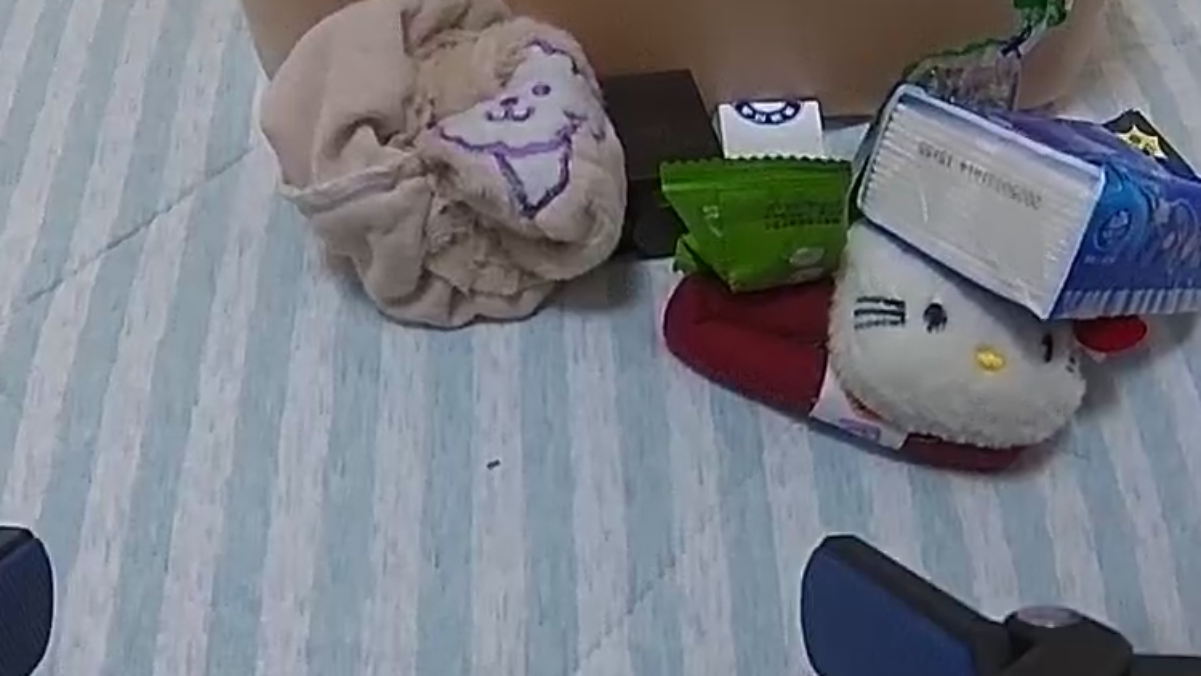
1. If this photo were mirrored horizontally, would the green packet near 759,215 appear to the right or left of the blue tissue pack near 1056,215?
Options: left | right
right
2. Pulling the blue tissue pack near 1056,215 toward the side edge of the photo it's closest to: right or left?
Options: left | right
right
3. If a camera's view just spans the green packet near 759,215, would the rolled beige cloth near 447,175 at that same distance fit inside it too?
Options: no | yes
no
